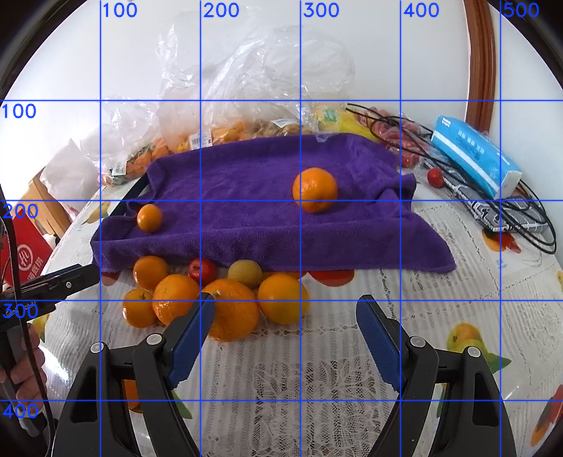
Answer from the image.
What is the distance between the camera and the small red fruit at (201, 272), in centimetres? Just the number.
16.0
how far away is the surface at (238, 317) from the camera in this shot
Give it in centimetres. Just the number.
12.0
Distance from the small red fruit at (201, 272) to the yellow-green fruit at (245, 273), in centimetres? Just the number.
3.6
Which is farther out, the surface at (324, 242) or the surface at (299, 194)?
surface at (299, 194)
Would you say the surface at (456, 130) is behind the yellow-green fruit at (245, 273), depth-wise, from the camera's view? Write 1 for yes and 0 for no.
1
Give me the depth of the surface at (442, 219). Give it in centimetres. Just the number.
19.6
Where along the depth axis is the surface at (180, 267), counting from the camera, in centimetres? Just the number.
18.4
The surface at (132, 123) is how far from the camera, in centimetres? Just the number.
25.6
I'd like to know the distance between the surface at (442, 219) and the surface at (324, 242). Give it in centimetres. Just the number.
15.4
